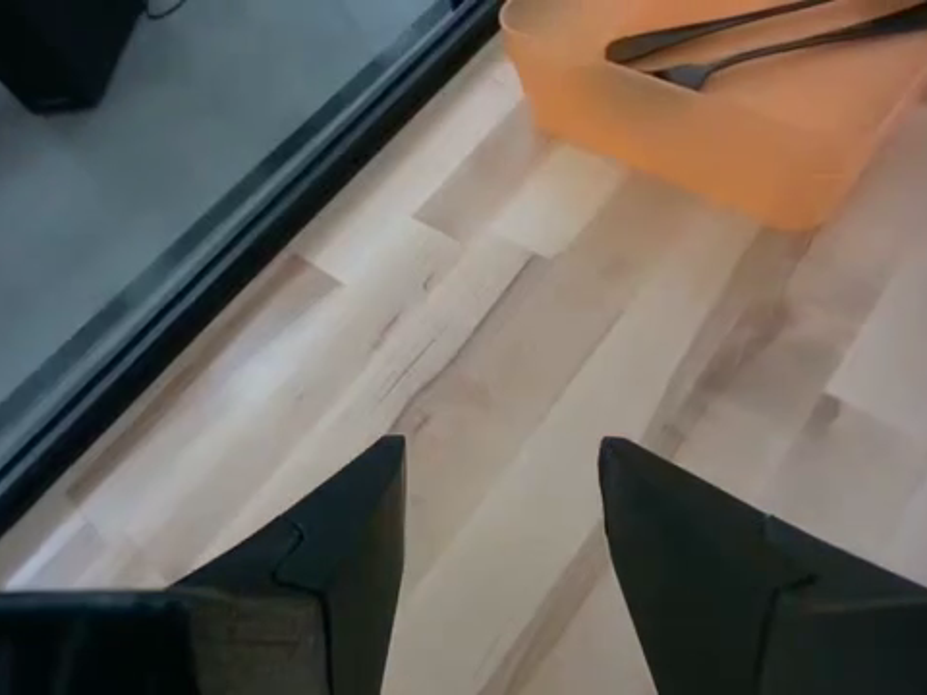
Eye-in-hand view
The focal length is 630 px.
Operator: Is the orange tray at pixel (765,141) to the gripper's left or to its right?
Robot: Right, as far as I can tell.
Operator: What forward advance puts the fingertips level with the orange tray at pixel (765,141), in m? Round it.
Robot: About 0.18 m along the axis.
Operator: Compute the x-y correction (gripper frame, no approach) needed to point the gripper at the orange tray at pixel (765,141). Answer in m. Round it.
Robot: It's 0.12 m to the right and 0.05 m up.
